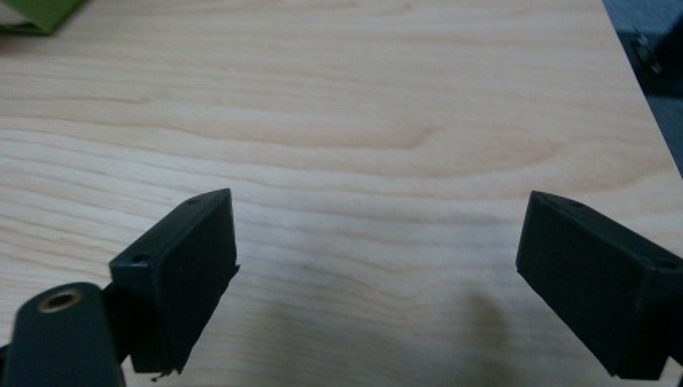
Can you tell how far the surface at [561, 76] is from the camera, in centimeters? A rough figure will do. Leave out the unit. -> 16
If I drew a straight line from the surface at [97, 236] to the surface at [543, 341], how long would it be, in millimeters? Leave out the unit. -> 152
